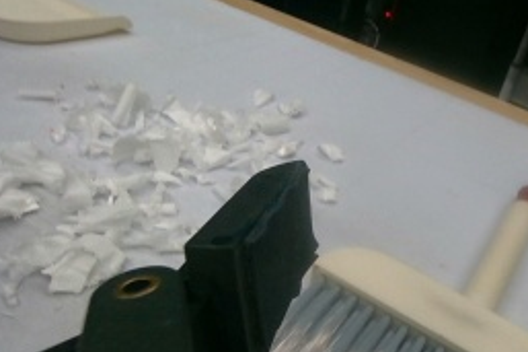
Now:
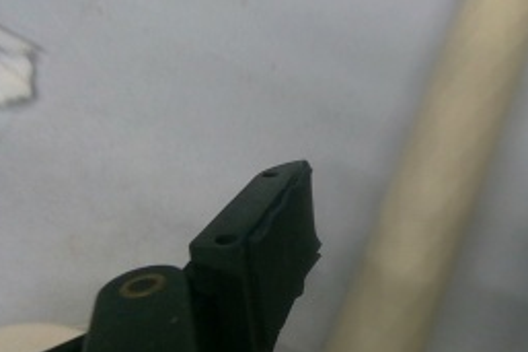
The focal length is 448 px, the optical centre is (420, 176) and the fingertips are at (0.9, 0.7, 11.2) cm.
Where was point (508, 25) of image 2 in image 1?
[524, 219]
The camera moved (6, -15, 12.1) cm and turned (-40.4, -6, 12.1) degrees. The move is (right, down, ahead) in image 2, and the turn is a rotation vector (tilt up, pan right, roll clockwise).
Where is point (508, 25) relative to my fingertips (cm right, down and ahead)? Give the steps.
Same point in image 1: (524, 219)
Lens distortion: small
Corrected for the turn = (524, 219) rotated by (40.4, 6, -12.1) degrees = (576, -179)
Parallax in y = -179 - 25 = -204 px
Pixels from centre = -179 - 176 = -355 px
Depth = (focal length * move down - pixels from centre * move ahead) / parallax = (448 * (-15) - (-355) * 12.1) / (-204) = (-6720 - (-4295.5)) / (-204) = -2424.5 / (-204) = 11.9 cm
Right of the camera = (x - centre x) * depth / focal length = (508 - 420) * 11.9 / 448 = 2.3 cm
Down from the camera = (y - centre y) * depth / focal length = (25 - 176) * 11.9 / 448 = -4.0 cm
Offset = (right, down, depth) - fingertips = (2.3, -4.0, 11.9) - (0.9, 0.7, 11.2) = (1.4, -4.7, 0.7) cm
Would the fingertips close on that exact spot? no
